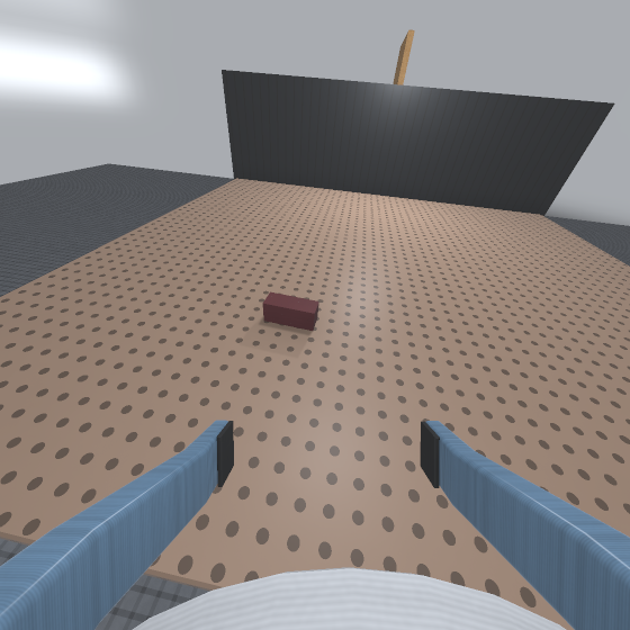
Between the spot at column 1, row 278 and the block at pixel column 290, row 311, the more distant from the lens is the spot at column 1, row 278.
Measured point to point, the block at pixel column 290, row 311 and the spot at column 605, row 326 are 47.2 cm apart.
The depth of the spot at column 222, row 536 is 16.7 cm.
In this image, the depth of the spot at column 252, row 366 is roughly 27.7 cm.
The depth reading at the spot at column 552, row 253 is 59.4 cm.
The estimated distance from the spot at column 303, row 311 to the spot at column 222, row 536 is 21.3 cm.
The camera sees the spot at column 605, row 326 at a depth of 38.2 cm.
